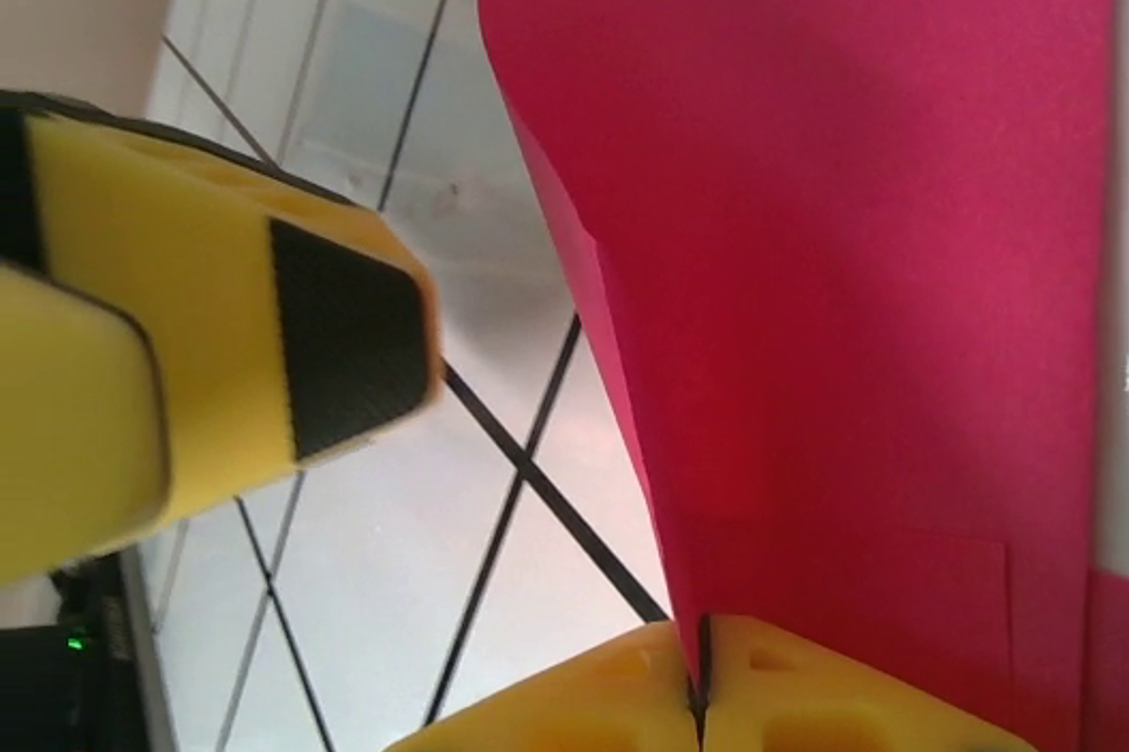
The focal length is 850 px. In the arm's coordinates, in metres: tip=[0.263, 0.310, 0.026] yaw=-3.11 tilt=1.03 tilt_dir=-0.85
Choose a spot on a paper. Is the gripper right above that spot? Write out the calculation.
Paper: at (856, 223)
Going straight down, the gripper lands at: (779, 660)
Offset right in the picture ≈ 0.017 m
Offset up in the picture ≈ 0.051 m
Picture right, in the arm's axes = (cos(yaw), sin(yaw)) = (cos(-3.11), sin(-3.11)) = (-1.000, -0.032)
Picture up, in the arm's axes = (-sin(yaw), cos(yaw)) = (0.032, -1.000)
Move = offset right × picture right + offset up × picture up = 0.017 × (-1.000, -0.032) + 0.051 × (0.032, -1.000) = (-0.015, -0.052) m
Goal = tip + move = (0.263, 0.310) + (-0.015, -0.052) = (0.248, 0.258) m
Length of the move = √((-0.015)² + (-0.052)²) = 0.054 m
Lined up (within 0.02 m)? 0.054 ≥ 0.02, so no
